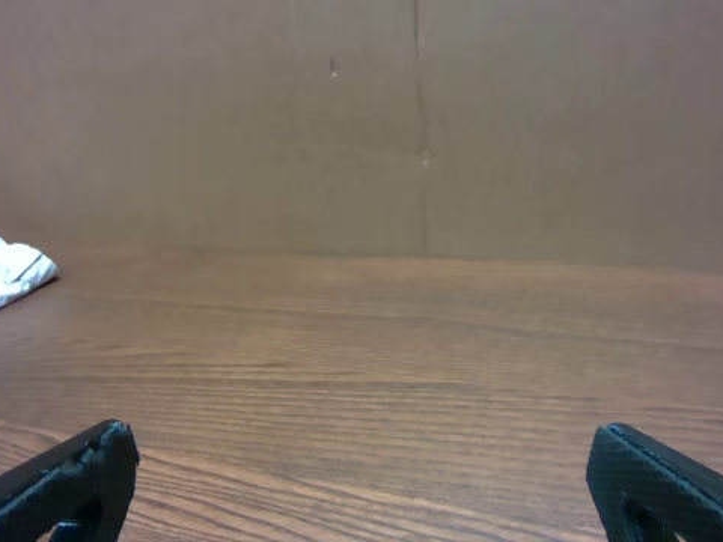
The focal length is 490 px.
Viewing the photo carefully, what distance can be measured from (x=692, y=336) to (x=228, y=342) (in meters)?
0.438

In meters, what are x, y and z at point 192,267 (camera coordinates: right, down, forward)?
(-0.235, -0.005, 0.677)

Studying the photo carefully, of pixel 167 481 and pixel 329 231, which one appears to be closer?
pixel 167 481

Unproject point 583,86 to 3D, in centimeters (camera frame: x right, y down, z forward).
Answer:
(23.3, -19.3, 50.8)

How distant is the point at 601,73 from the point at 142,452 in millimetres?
549

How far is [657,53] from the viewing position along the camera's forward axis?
0.477m

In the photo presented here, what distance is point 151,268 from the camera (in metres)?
0.689

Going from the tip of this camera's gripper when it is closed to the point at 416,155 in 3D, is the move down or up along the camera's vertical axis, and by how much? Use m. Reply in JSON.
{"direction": "up", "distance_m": 0.173}

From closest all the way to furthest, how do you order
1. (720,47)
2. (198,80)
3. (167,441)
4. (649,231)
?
(167,441), (720,47), (649,231), (198,80)

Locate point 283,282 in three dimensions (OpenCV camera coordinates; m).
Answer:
(-0.097, 0.014, 0.613)

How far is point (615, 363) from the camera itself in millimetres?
415

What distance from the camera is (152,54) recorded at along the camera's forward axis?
0.620m

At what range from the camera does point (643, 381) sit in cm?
39.0

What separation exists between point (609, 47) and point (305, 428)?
18.35 inches

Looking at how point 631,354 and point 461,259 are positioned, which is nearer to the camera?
point 631,354

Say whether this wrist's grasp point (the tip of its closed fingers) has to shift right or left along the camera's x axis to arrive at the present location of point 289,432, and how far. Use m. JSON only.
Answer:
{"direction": "left", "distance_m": 0.054}

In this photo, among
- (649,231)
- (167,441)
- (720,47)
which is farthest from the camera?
(649,231)

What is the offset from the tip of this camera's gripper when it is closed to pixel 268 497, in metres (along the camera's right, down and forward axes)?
(-0.060, 0.113, 0.222)

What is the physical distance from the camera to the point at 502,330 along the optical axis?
0.474 meters

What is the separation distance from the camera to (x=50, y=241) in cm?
82.4

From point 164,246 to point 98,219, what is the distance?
121 mm

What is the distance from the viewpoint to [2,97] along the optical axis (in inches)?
28.09

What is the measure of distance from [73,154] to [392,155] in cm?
48.9

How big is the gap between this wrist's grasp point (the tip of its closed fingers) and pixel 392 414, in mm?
296

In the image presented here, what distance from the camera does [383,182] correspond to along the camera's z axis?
2.020ft

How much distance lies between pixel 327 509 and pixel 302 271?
1.208 ft

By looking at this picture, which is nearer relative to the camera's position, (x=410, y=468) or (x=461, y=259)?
(x=410, y=468)
